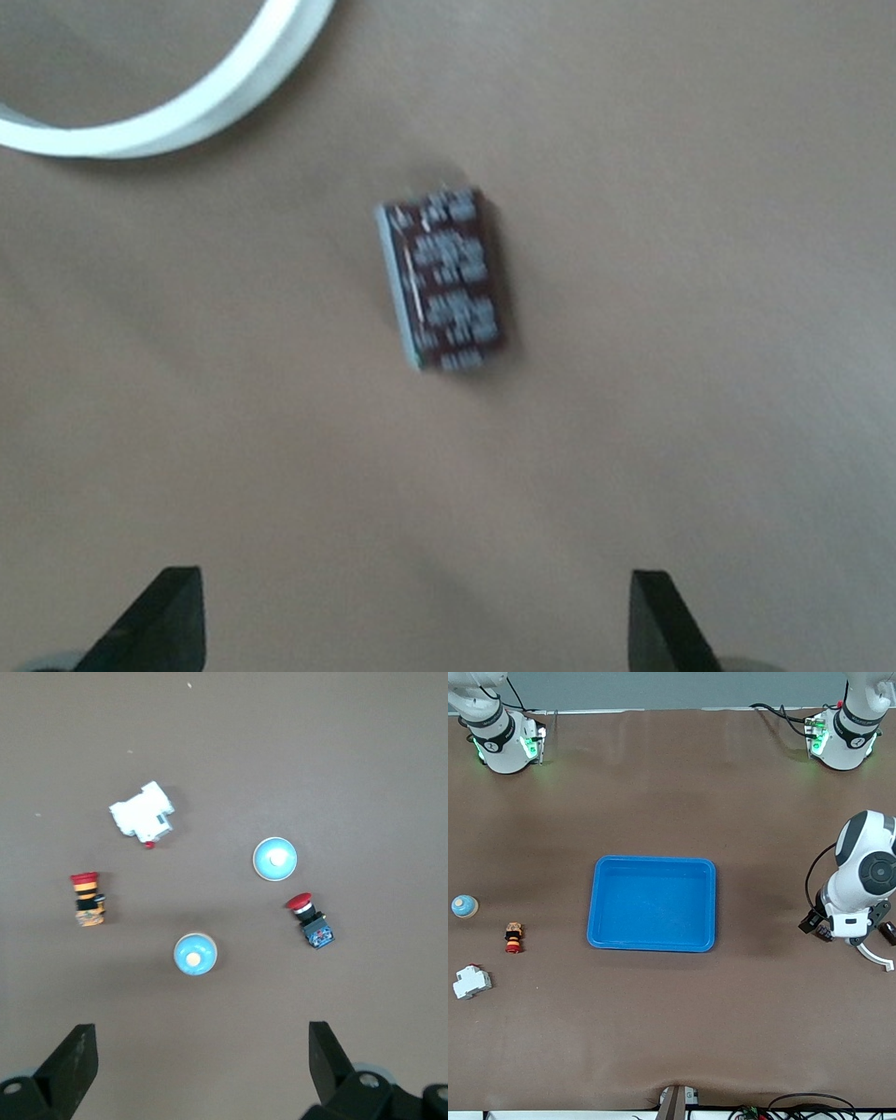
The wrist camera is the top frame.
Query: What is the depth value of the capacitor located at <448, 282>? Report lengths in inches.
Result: It's about 8.1in away.
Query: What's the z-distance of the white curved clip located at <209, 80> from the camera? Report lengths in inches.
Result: 8.0in.
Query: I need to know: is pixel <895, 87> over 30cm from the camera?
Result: No.
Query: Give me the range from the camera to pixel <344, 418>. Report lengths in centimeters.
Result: Looks like 24.4cm.
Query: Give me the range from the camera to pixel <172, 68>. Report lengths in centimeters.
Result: Around 22.7cm.
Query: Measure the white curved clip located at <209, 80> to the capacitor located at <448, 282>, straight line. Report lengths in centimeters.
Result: The distance is about 8.5cm.
